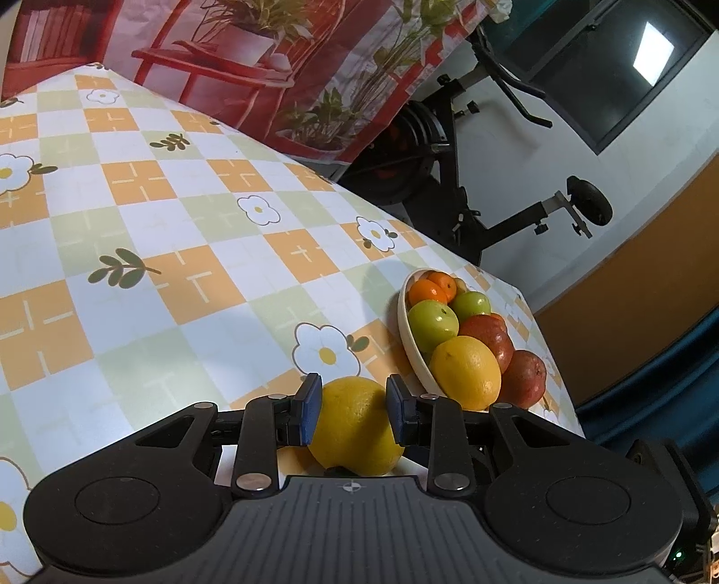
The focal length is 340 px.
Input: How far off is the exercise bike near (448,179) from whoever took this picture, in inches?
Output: 46.4 in
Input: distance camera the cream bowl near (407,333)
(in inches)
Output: 10.6 in
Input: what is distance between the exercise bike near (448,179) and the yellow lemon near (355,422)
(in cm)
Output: 121.3 cm
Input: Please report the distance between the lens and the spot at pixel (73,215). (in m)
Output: 0.162 m
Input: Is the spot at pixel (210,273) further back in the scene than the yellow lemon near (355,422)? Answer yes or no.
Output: Yes
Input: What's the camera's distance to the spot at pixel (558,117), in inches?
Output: 42.0 in
